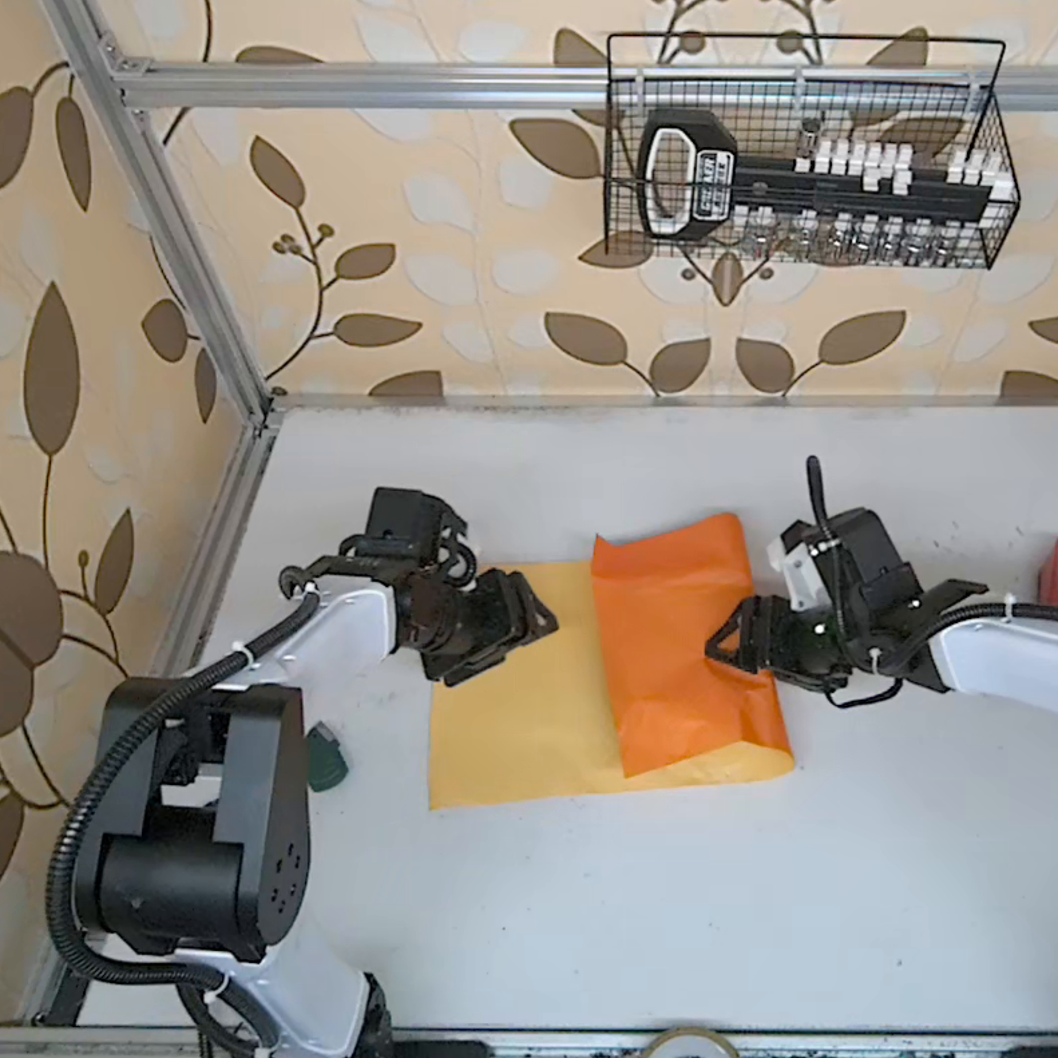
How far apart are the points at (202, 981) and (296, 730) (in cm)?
15.3
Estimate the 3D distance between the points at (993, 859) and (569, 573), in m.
0.501
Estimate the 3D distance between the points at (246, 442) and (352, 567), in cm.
65.3
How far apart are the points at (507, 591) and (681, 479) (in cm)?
18.8
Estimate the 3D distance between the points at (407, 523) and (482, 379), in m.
0.506
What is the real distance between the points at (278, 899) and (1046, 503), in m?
0.919
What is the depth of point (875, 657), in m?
0.716
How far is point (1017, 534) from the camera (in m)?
1.102
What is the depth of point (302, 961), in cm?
57.7
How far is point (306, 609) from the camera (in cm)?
59.6
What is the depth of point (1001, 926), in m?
0.841
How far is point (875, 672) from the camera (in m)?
0.727
